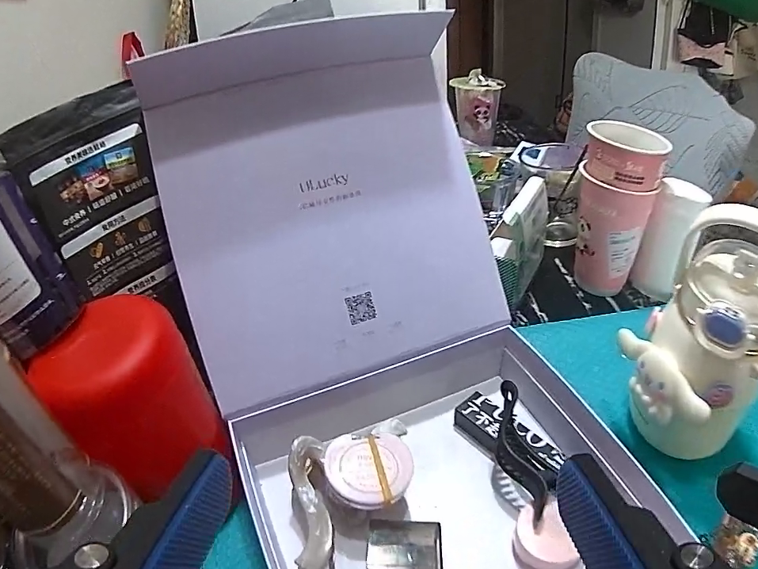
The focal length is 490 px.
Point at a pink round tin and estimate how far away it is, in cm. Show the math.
Location: (368, 466)
Edges: (328, 481), (412, 456)
Span in pixels = √((412 - 328)² + (481 - 456)²) = 88 px
Actual span ≈ 5.4 cm
Depth = focal length × actual span / span in pixels = 490 × 5.4 / 88 = 30.1 cm
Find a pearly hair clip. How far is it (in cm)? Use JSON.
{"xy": [313, 517], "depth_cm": 27.0}
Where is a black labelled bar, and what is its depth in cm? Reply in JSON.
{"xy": [491, 422], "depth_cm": 33.7}
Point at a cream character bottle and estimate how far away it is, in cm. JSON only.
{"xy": [701, 375], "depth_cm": 26.1}
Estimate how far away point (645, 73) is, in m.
0.690
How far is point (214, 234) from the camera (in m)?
0.298
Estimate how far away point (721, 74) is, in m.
1.422
